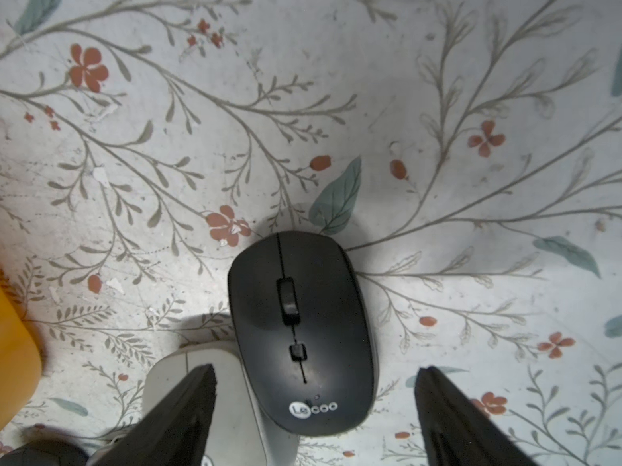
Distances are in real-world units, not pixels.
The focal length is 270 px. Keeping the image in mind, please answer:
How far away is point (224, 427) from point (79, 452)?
0.463 ft

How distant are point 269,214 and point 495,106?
99 mm

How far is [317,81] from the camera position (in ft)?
0.334

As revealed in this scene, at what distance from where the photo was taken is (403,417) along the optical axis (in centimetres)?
16.2

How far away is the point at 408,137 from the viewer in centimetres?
10.6

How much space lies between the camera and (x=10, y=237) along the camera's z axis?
13.8 cm

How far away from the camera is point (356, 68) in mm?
99

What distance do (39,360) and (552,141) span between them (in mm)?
274

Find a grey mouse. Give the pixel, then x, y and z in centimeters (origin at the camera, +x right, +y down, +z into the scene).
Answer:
(233, 390), at (-3.9, 7.4, 13.8)

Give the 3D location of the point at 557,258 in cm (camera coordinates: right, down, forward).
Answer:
(11.0, 1.0, 11.7)

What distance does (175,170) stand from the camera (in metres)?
0.117

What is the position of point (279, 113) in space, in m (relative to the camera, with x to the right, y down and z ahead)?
(-0.013, -0.045, 0.106)

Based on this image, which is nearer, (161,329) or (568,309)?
(568,309)

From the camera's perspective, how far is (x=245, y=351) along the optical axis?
119mm

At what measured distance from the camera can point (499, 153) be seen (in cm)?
10.5

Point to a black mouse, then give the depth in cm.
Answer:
(303, 332), 11.2 cm

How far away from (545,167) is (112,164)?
0.182 metres

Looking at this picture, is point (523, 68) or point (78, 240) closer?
point (523, 68)
